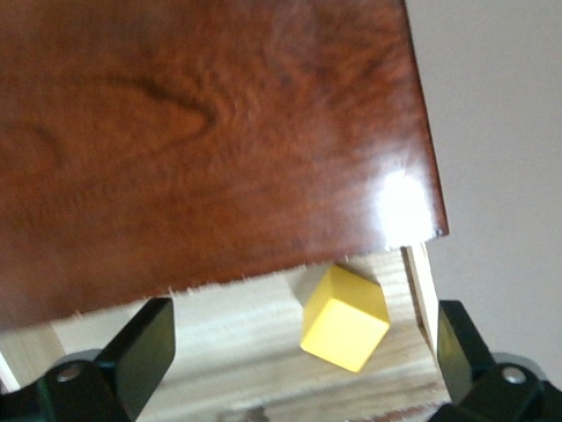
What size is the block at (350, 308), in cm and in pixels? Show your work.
Physical size ≈ 6.6 cm
Opposite edges: (327, 360), (364, 279)
Size in pixels = √((364 − 327)² + (360 − 279)²) = 89 px
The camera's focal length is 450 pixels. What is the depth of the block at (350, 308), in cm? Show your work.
Depth = focal length × physical size ÷ size in pixels = 450 × 6.6 ÷ 89 = 33.4 cm
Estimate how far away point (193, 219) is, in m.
0.258
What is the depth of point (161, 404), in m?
0.371
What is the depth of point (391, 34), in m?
0.238
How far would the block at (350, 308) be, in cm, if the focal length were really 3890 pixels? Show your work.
Depth = focal length × physical size ÷ size in pixels = 3890 × 6.6 ÷ 89 = 288.5 cm
